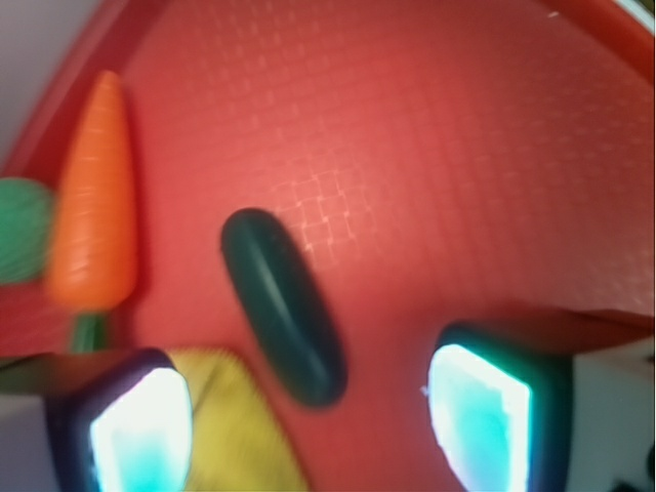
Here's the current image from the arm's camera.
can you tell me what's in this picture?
a dark green pickle-shaped object lies on a red surface near an orange toy carrot, a green round thing and something yellow, with a gripper's two glowing fingertips in front.

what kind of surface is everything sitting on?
a red, textured surface

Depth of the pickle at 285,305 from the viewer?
Looking through the camera, the pickle at 285,305 is about 11 cm away.

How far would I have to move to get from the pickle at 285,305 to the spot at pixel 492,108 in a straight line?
A string stretched from the pickle at 285,305 to the spot at pixel 492,108 would measure 10 cm.

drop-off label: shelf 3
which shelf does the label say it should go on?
shelf 3

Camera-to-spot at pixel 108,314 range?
The depth of the spot at pixel 108,314 is 12 cm.

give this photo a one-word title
gripper

